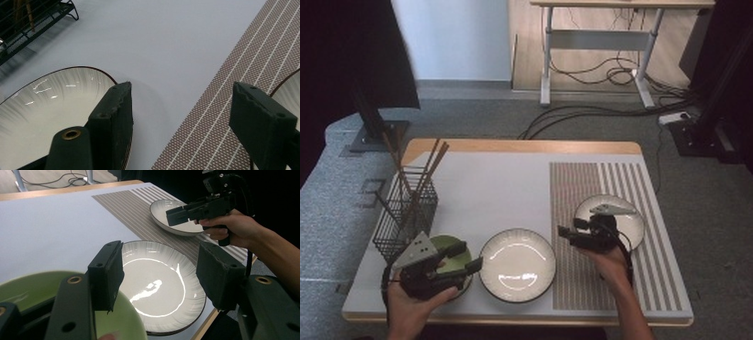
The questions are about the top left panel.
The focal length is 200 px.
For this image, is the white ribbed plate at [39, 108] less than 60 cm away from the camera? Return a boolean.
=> True
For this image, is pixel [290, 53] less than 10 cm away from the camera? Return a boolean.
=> False
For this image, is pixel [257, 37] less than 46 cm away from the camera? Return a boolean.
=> True
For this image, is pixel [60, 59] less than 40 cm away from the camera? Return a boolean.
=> True
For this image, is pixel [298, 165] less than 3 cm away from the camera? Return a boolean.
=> False
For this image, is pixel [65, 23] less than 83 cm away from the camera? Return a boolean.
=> True
